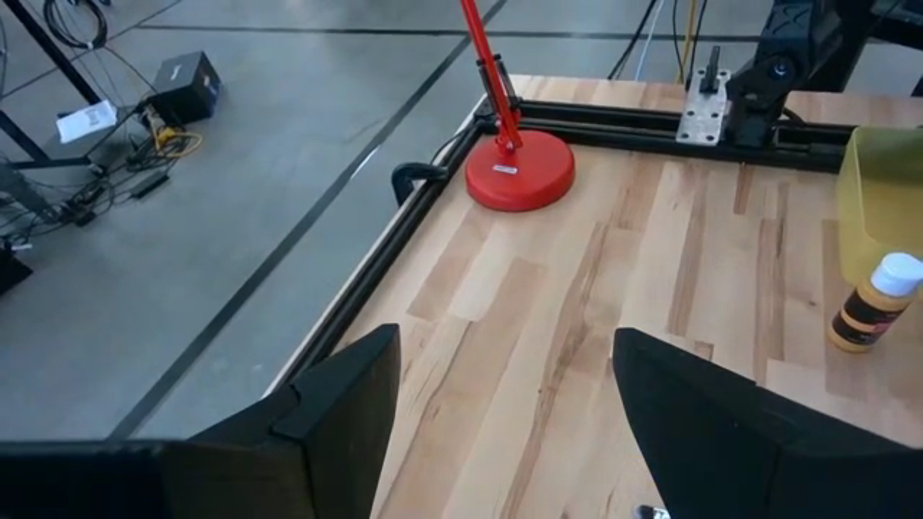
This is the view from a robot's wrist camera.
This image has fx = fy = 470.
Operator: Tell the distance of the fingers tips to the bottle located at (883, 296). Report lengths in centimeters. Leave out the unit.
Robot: 39.9
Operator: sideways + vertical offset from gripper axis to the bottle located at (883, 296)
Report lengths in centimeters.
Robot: right: 31.2, down: 9.0
